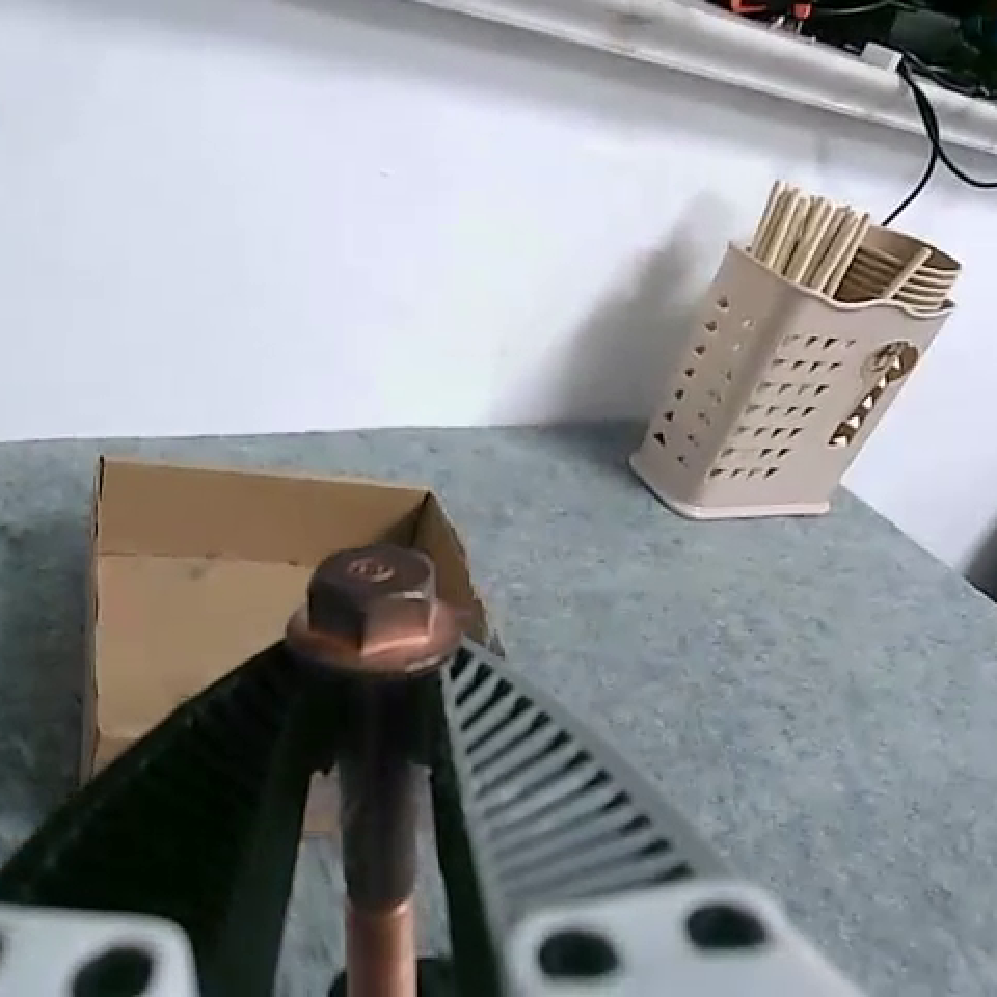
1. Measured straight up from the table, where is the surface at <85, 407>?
1.8 cm
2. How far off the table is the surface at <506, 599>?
0.0 cm
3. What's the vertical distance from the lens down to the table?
27.9 cm
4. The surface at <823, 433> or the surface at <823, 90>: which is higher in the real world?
the surface at <823, 90>
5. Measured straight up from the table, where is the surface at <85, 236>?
11.0 cm
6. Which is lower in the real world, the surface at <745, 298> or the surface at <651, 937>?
the surface at <745, 298>
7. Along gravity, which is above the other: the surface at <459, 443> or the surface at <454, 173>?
the surface at <454, 173>
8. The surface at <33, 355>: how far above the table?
4.9 cm
